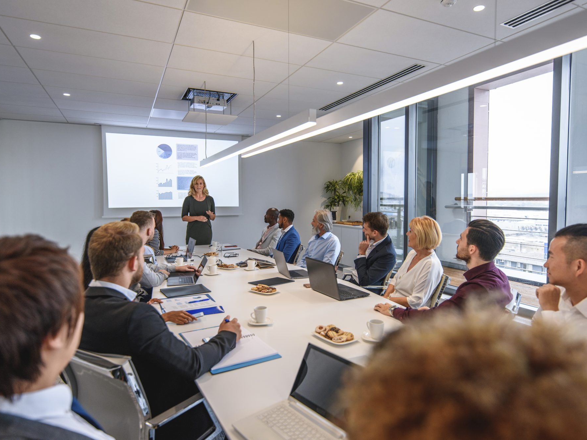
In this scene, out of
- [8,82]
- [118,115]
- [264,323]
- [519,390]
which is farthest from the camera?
[118,115]

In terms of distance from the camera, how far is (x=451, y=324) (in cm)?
36

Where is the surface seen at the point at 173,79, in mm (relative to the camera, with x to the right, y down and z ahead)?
(-1408, -1644, 4285)

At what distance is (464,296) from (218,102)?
411cm

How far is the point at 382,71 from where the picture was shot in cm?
403

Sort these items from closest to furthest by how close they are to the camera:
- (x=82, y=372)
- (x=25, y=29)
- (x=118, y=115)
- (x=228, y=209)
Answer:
(x=82, y=372) < (x=25, y=29) < (x=118, y=115) < (x=228, y=209)

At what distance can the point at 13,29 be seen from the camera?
119 inches

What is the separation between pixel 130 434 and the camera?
130 centimetres

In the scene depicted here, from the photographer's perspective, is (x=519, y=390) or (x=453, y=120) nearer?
(x=519, y=390)

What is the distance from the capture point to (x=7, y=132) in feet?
20.7

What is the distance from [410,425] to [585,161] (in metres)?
3.79

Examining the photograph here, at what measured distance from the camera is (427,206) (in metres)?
4.86

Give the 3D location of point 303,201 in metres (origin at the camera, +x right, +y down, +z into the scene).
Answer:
(0.25, -0.44, 8.81)

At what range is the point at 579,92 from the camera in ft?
10.4

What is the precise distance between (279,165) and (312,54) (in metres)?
4.97

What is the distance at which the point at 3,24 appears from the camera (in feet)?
9.67

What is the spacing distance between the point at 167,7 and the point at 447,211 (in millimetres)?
3740

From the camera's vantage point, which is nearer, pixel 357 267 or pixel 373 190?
pixel 357 267

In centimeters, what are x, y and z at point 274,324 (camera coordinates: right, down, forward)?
(-10, 57, 198)

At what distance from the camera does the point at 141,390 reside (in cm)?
123

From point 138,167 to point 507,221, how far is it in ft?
20.7

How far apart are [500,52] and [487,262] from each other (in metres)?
1.16

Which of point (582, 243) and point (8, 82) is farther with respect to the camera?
point (8, 82)
